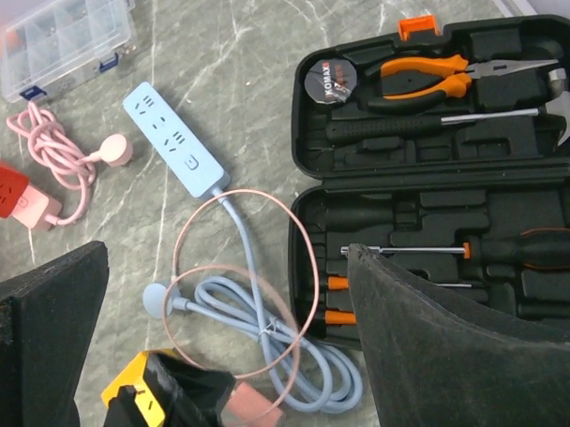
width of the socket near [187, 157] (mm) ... 43
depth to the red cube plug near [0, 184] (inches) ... 19.0
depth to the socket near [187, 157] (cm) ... 44.5
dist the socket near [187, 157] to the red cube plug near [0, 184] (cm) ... 23.3
